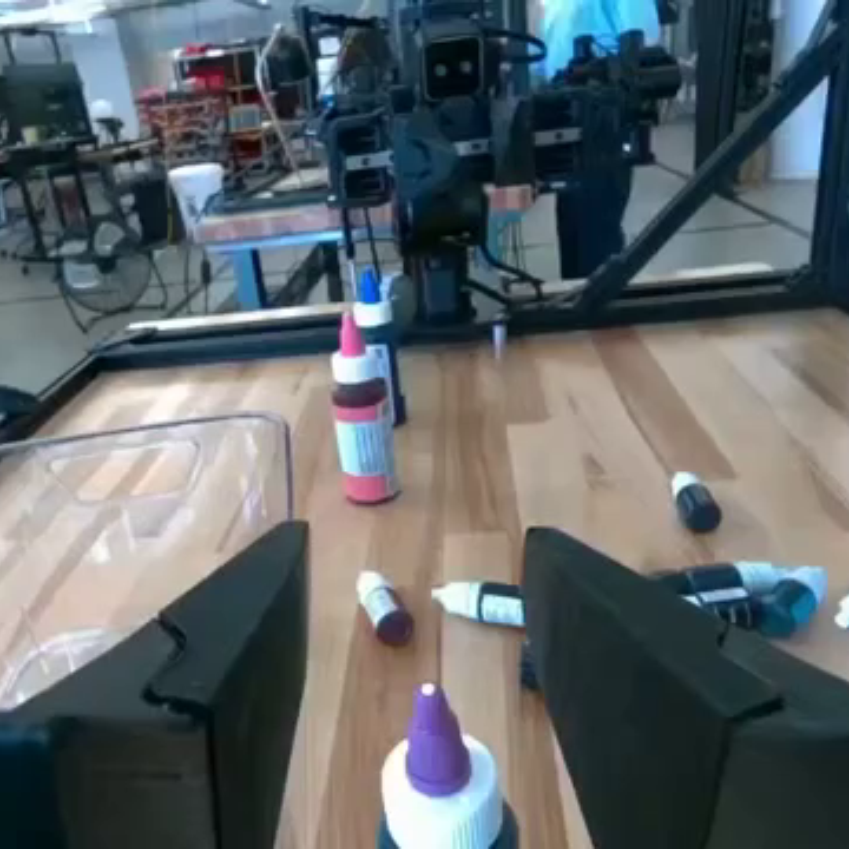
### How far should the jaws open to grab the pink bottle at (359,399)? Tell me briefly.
Looks like 36 mm.

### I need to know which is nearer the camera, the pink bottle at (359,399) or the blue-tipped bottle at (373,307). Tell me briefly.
Going with the pink bottle.

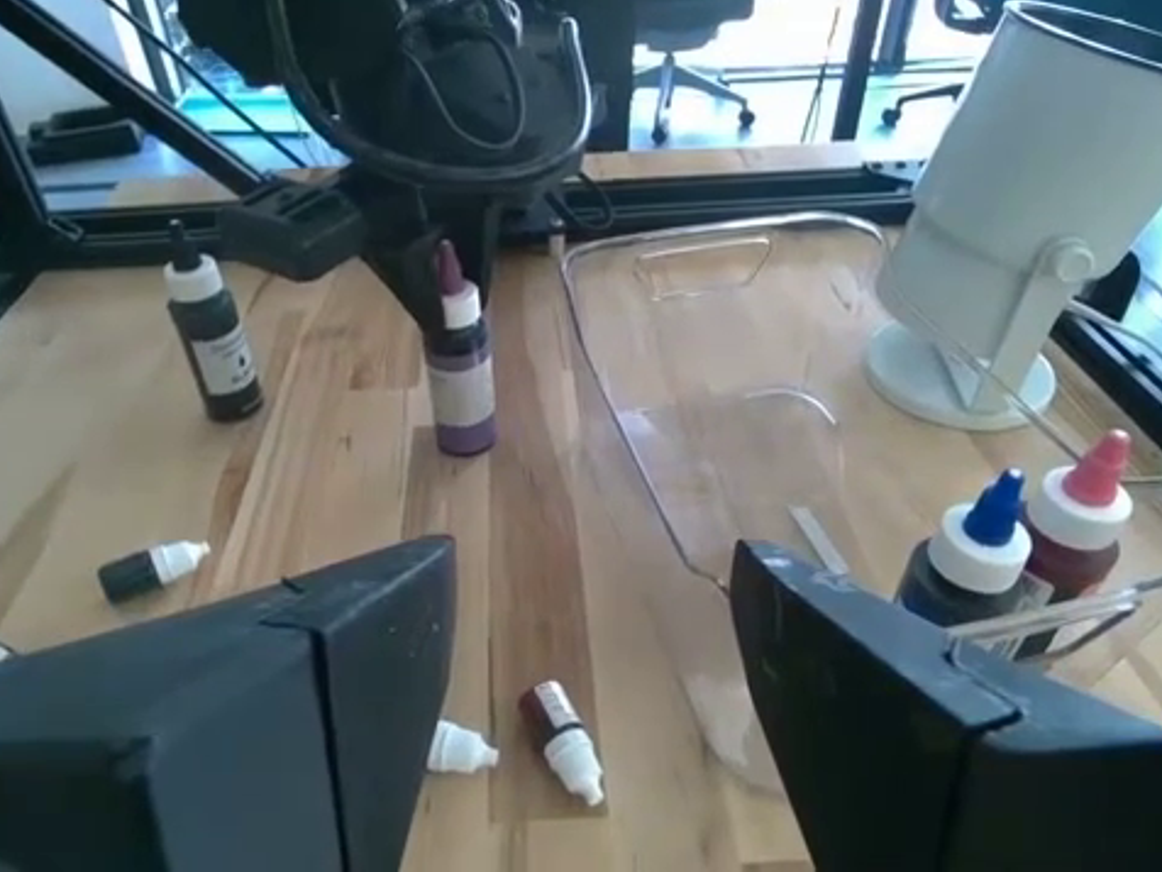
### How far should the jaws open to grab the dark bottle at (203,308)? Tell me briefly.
Looks like 36 mm.

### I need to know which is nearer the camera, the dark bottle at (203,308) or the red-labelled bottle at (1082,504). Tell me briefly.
Going with the red-labelled bottle.

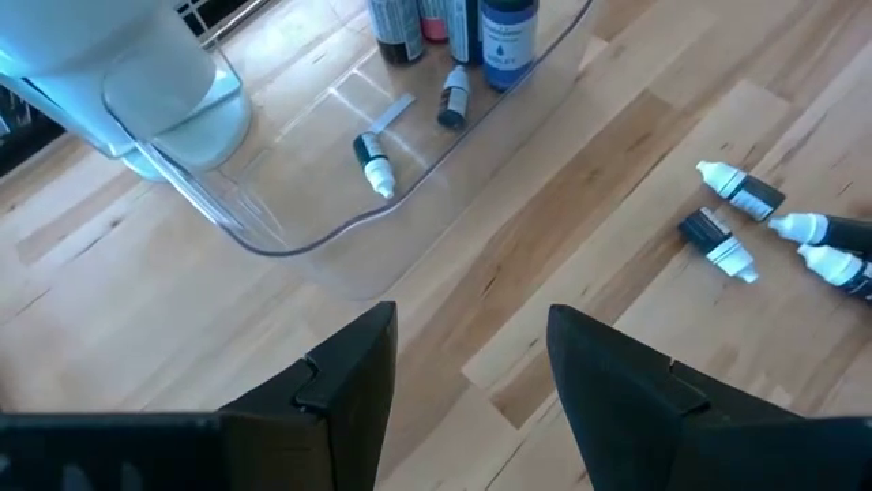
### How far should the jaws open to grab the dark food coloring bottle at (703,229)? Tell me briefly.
Looks like 18 mm.

